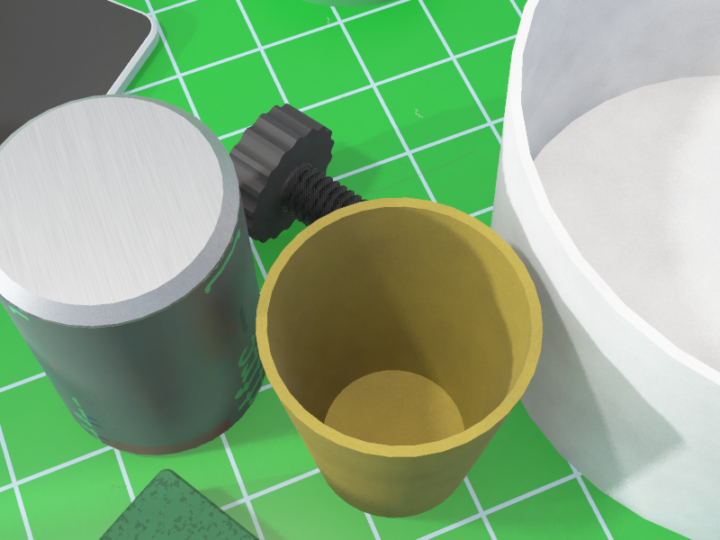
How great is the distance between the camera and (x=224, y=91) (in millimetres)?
472

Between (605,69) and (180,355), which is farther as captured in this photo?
(605,69)

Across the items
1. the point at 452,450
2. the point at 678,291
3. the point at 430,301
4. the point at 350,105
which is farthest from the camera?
the point at 350,105

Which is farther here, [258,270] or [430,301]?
[258,270]

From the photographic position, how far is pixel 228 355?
359mm

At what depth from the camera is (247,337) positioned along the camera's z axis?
36.8 centimetres

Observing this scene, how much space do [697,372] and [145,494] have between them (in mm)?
174

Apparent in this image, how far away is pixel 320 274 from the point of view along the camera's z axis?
1.141 ft

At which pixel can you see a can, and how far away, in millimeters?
(131, 270), 309 millimeters

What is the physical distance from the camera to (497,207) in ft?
1.23

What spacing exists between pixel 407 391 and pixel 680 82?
17.1cm

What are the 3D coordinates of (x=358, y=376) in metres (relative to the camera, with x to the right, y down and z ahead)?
(0.000, 0.037, 0.408)

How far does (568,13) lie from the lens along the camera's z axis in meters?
0.39

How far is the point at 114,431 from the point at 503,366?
12.7 centimetres

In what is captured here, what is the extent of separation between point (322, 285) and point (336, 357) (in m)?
0.04

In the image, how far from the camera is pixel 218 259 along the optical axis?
0.32 m

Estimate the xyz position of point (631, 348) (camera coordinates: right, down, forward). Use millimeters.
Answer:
(70, 20, 305)

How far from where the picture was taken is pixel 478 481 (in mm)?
395
